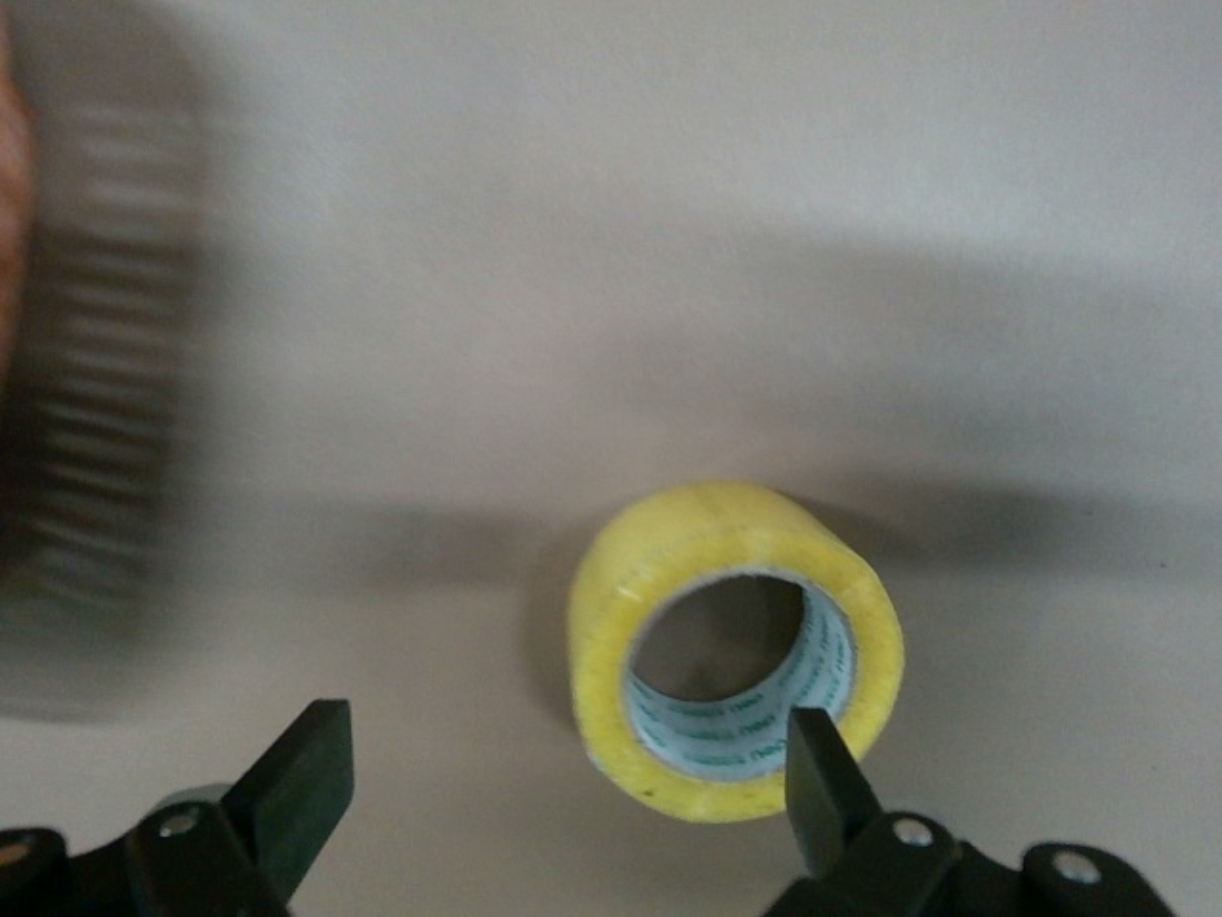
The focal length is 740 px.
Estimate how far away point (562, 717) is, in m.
0.292
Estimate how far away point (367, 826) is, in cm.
29.5
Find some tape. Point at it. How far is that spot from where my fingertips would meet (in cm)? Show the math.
Where the fingertips would meet: at (570, 746), depth: about 16.4 cm
Tape: at (697, 759), depth: about 25.5 cm
Forward = object depth - fingertip depth = 25.5 - 16.4 = 9.1 cm
Right of the fingertips: about 3.8 cm
Down from the fingertips: about 3.9 cm
Total distance = sqrt(forward^2 + right^2 + down^2) = sqrt(9.1^2 + 3.8^2 + 3.9^2) = 10.6 cm
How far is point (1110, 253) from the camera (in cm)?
26.8
